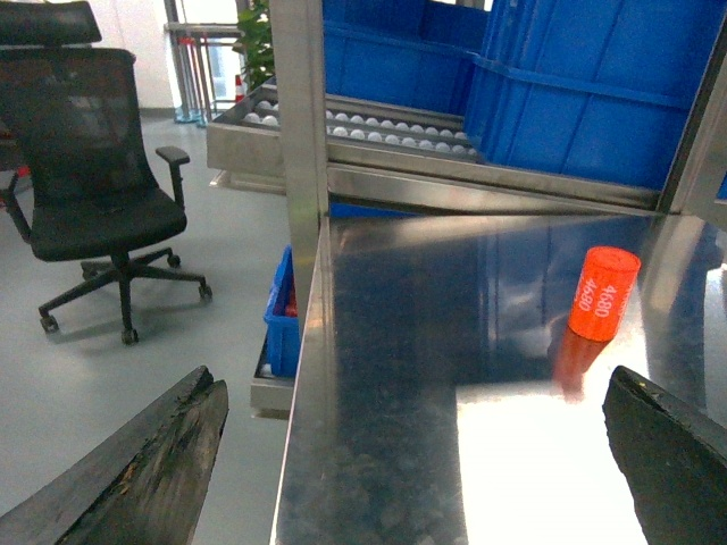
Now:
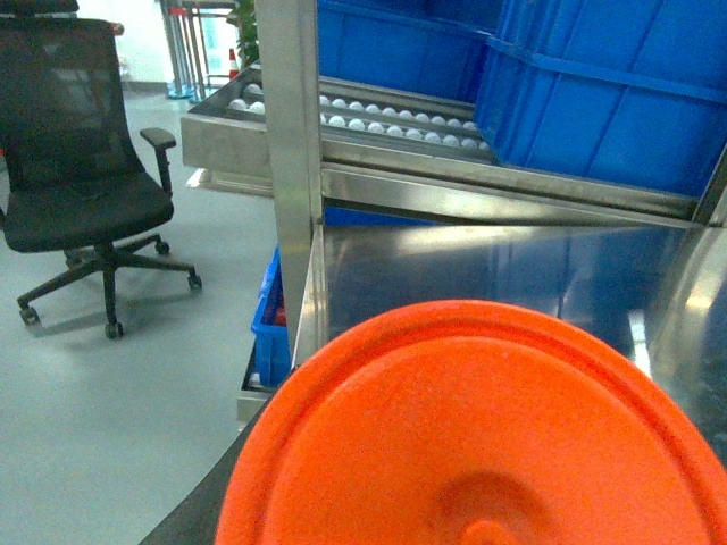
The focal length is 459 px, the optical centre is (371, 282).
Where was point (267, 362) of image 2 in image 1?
[278, 353]
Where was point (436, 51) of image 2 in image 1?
[429, 70]
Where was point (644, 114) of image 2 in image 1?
[609, 117]
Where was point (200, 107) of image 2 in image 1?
[219, 120]
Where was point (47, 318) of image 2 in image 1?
[65, 326]
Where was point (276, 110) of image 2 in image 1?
[289, 117]
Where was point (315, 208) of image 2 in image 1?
[322, 202]
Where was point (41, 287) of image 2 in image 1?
[60, 297]
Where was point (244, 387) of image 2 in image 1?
[257, 376]
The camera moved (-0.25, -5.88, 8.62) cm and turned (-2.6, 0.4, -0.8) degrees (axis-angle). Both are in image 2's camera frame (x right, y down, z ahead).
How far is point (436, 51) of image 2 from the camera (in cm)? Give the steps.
Match in image 1: (429, 70)
Lens distortion: small
Without the rotation = (429, 70) rotated by (2.6, -0.4, 0.8) degrees = (430, 45)
Shift in x = 430 - 436 = -6 px, too small to triangulate
Depth ≈ 104.6 cm
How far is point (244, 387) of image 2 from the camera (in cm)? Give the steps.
Match in image 1: (257, 376)
Lens distortion: small
Without the rotation = (257, 376) rotated by (2.6, -0.4, 0.8) degrees = (253, 353)
Shift in y = 353 - 387 = -34 px
Pixels from centre = 353 - 282 = 71 px
Depth = (focal length * move down - pixels from centre * move ahead) / shift = (459 * (-5.88) - 71 * 8.62) / (-34) = (-2698.92 - 612.02) / (-34) = -3310.94 / (-34) = 97.4 cm
